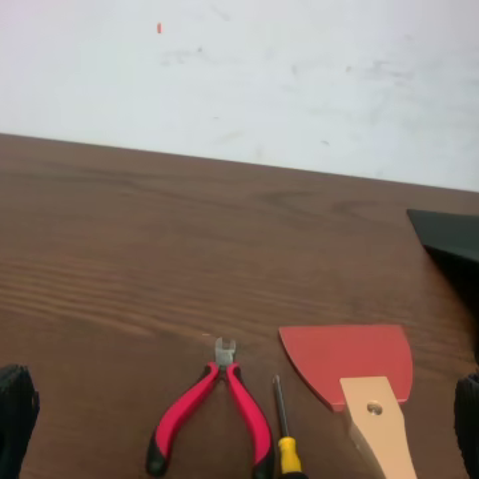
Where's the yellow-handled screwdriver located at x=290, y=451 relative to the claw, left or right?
right
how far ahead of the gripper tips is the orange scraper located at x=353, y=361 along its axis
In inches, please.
approx. 6.6 in
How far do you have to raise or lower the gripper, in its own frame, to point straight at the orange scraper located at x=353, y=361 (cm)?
14.0 cm down
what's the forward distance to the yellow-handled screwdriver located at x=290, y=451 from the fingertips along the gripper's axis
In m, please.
approx. 0.098 m
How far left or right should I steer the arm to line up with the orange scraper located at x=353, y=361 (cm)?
7.5 cm to the right
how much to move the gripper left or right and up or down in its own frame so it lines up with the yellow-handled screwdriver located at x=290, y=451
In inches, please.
1.0 in to the right / 5.7 in down
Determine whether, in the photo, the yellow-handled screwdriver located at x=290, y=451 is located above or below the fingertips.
below
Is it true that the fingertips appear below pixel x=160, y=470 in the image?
no
